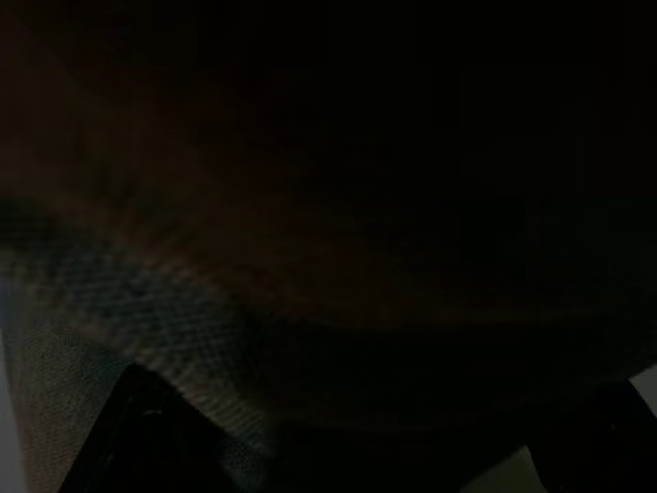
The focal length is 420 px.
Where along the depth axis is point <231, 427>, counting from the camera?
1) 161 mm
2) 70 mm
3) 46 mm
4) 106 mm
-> 2)
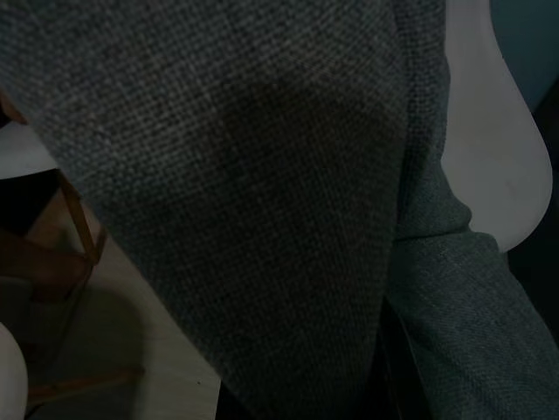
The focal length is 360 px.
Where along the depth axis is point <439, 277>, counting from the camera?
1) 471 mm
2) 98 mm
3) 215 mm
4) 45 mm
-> 2)
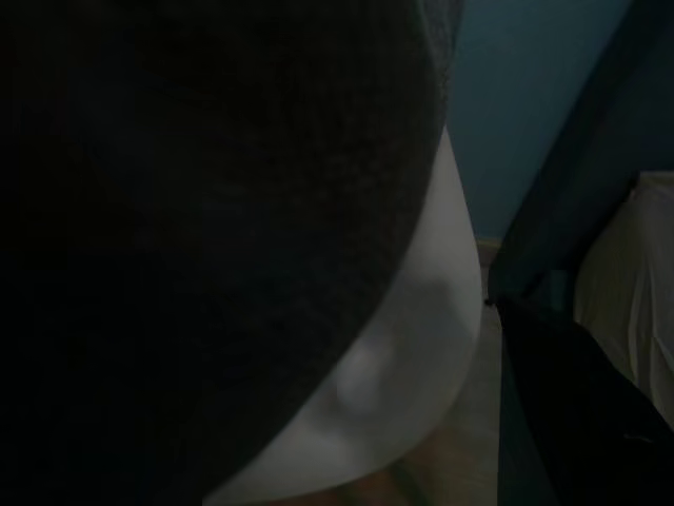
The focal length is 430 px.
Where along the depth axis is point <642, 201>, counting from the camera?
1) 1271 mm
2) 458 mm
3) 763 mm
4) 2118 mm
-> 2)
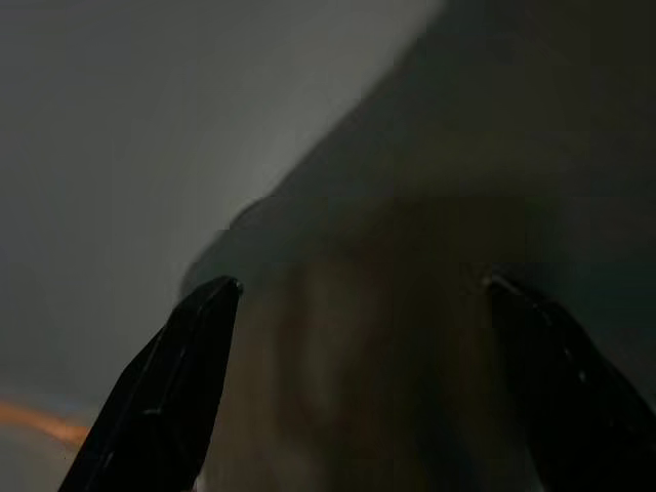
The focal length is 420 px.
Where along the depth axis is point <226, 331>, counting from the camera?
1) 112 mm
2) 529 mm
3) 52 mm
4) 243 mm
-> 1)
